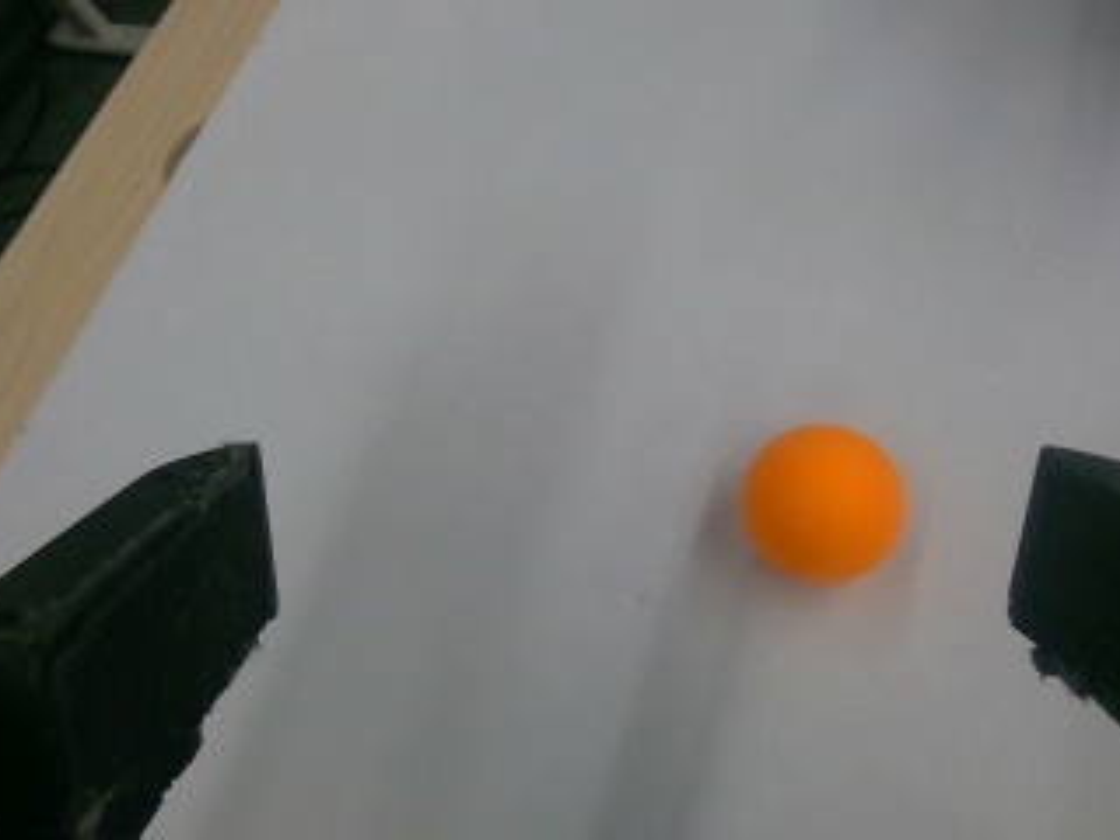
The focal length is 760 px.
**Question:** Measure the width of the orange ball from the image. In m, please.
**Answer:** 0.038

